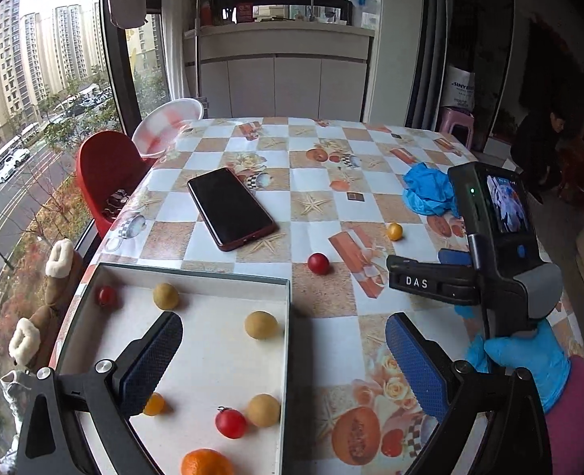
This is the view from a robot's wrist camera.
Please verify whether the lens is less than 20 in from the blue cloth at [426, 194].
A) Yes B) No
A) Yes
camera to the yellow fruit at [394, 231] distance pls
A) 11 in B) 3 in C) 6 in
A) 11 in
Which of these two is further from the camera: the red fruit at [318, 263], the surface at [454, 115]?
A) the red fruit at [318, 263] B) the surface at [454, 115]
B) the surface at [454, 115]
